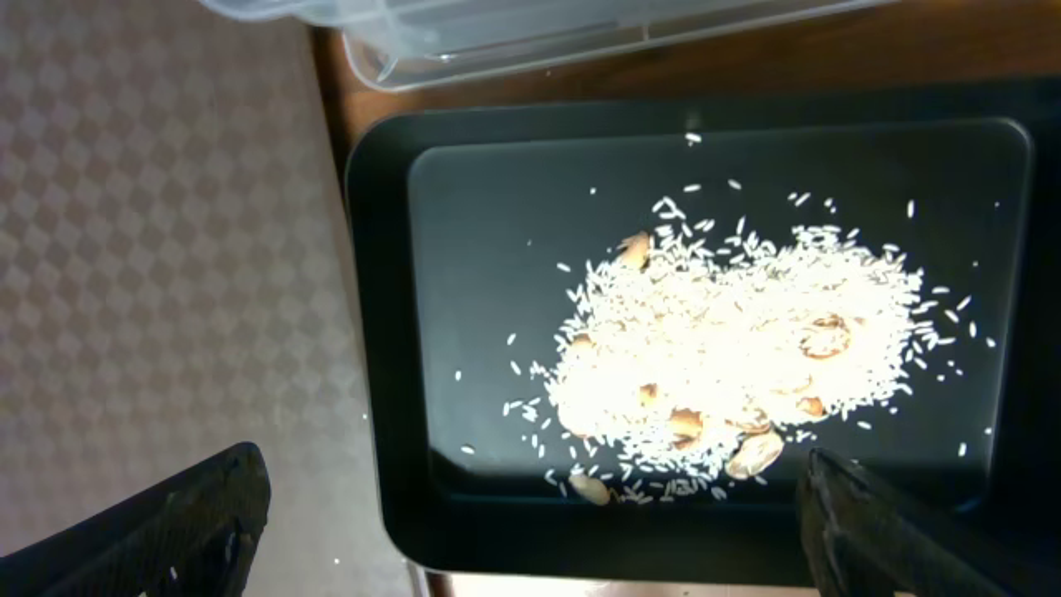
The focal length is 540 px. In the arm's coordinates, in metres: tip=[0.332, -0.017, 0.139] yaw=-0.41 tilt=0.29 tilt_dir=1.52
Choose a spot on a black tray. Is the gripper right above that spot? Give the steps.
Black tray: at (458, 198)
Spot straight below the gripper: (561, 323)
Gap right in the picture ≈ -0.045 m
Gap up in the picture ≈ 0.054 m
Picture right, in the arm's axes = (cos(yaw), sin(yaw)) = (cos(-0.41), sin(-0.41)) = (0.917, -0.399)
Picture up, in the arm's axes = (-sin(yaw), cos(yaw)) = (0.399, 0.917)
Move = gap right · picture right + gap up · picture up = -0.045 · (0.917, -0.399) + 0.054 · (0.399, 0.917) = (-0.020, 0.067) m
New position = tip + move = (0.332, -0.017) + (-0.020, 0.067) = (0.312, 0.050) m
Distance to move = √((-0.020)² + 0.067²) = 0.070 m
Lined up (within 0.02 m)? 0.070 ≥ 0.02, so no
